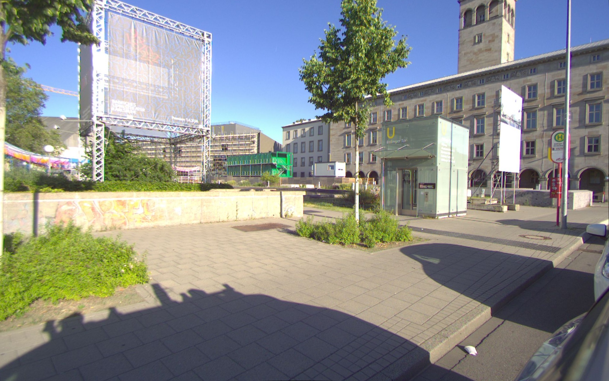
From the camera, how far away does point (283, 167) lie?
7885 cm

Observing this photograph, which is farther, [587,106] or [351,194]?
[587,106]

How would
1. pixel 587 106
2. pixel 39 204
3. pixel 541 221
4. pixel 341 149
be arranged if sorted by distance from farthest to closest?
1. pixel 341 149
2. pixel 587 106
3. pixel 541 221
4. pixel 39 204

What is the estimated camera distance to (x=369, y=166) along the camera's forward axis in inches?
2752

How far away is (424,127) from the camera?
1372cm

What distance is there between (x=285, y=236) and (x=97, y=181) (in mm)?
9065

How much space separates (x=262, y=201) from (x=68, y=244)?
7.05 meters

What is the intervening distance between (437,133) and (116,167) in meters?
14.3

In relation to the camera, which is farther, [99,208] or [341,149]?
[341,149]

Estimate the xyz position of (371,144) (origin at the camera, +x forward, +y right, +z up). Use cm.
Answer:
(6959, 1563, 894)

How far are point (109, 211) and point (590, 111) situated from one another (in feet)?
188

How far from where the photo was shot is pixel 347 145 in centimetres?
7445

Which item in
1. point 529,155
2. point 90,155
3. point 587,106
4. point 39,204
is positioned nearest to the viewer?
point 39,204

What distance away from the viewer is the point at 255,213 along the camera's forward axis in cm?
1073

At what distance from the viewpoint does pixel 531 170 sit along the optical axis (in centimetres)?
5053

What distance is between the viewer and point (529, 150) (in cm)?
4842

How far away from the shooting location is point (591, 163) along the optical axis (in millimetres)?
42756

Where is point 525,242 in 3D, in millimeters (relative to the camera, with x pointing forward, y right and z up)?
(7795, 5578, -1331)

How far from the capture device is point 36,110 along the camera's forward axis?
58.9 metres

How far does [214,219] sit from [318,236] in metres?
3.71

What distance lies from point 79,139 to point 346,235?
1646 centimetres

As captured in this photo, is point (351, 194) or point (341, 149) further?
point (341, 149)

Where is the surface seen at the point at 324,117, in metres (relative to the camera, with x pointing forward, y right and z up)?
(8.62, 0.64, 1.82)
